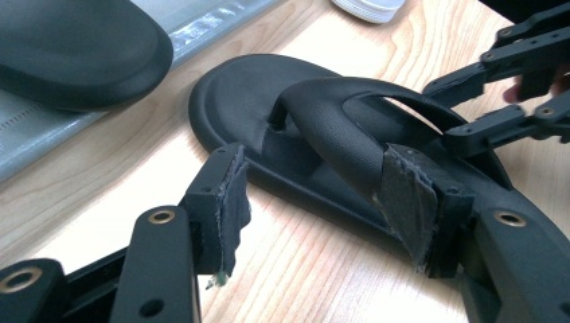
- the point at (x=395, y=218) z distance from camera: 97 mm
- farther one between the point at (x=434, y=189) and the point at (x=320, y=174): The point at (x=320, y=174)
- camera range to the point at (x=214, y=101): 193 mm
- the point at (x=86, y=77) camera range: 153 mm
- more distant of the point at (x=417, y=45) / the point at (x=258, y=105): The point at (x=417, y=45)
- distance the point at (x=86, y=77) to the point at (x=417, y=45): 305 mm
